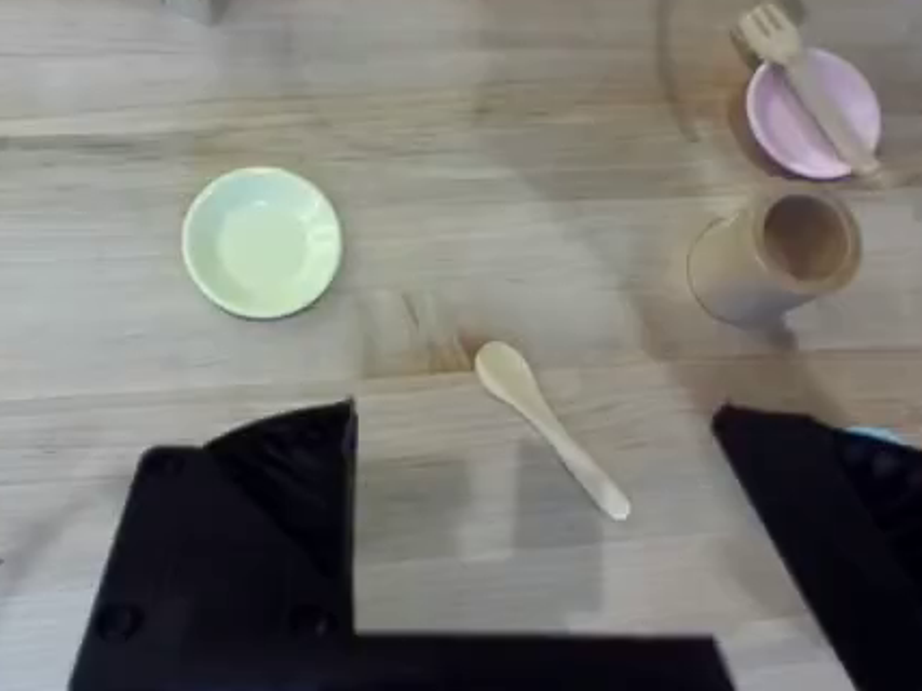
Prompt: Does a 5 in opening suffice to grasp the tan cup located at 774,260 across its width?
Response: yes

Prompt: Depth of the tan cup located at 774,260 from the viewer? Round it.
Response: 41 cm

